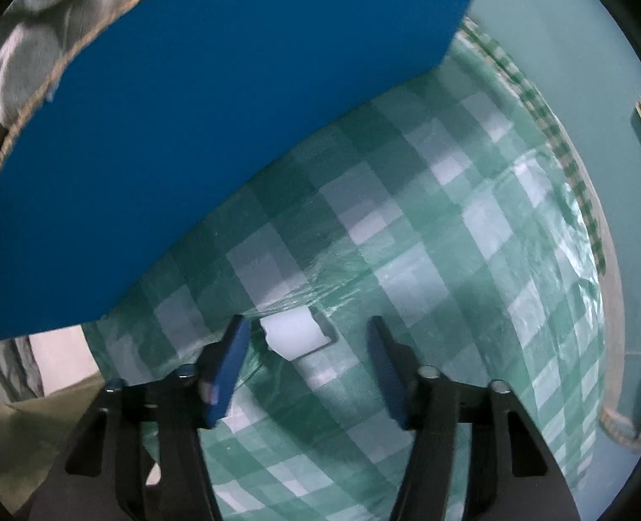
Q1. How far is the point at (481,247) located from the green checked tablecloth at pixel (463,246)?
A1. 1.3 cm

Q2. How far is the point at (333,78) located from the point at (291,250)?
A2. 8.6 cm

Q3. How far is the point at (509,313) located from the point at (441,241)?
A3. 6.9 cm

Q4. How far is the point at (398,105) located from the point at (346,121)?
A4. 3.7 cm

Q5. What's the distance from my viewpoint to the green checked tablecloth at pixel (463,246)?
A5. 13.2 cm

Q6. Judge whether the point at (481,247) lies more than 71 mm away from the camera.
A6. yes

